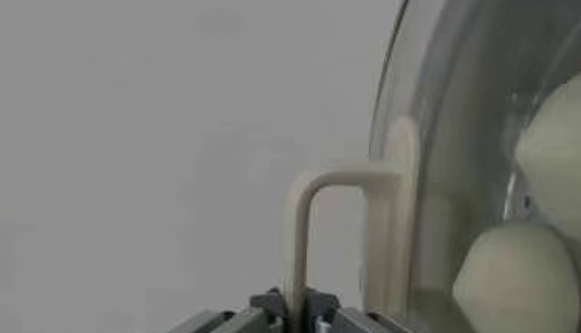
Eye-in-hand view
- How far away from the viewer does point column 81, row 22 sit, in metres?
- Roughly 0.45 metres.
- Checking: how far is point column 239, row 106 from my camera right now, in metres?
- Approximately 0.46 metres.
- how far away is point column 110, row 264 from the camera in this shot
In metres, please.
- Depth: 0.46 metres.
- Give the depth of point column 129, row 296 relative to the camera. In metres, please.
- 0.46 metres or so.
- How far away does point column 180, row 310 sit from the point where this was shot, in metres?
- Roughly 0.46 metres from the viewpoint.
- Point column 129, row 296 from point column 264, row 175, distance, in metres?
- Best guess: 0.16 metres.
